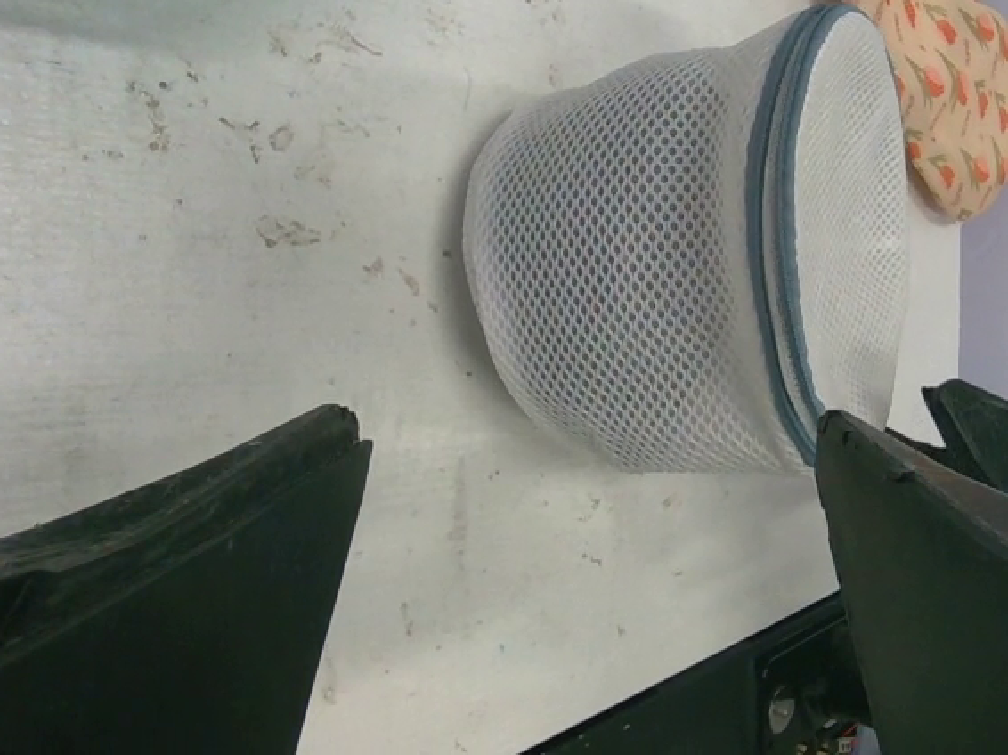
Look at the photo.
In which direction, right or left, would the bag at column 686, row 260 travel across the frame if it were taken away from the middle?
right
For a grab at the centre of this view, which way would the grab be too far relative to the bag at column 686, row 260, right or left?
left
